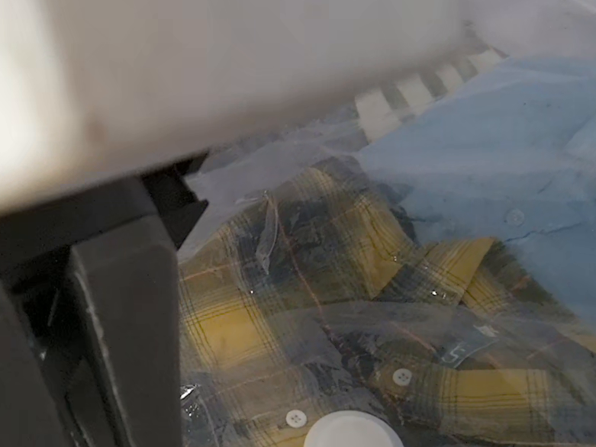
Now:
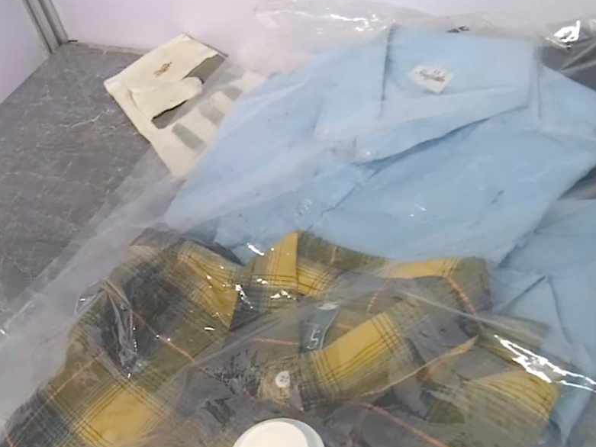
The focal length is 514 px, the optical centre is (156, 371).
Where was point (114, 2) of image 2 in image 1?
out of view
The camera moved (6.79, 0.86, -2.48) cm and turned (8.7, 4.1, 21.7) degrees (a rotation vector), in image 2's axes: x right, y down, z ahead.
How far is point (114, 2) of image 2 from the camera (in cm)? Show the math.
Same point in image 1: out of view, so can't triangulate
Depth by eye ≈ 72.8 cm
